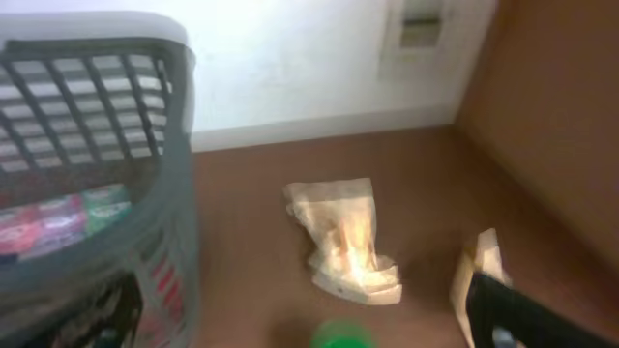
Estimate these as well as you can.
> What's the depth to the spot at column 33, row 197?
406mm
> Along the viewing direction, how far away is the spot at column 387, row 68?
612mm
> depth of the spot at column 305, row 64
570mm
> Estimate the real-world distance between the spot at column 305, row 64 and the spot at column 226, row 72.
141mm
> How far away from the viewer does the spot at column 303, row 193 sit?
552mm
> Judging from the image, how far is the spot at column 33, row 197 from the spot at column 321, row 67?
480mm
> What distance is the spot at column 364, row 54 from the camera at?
581mm
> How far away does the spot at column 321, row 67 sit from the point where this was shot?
580mm
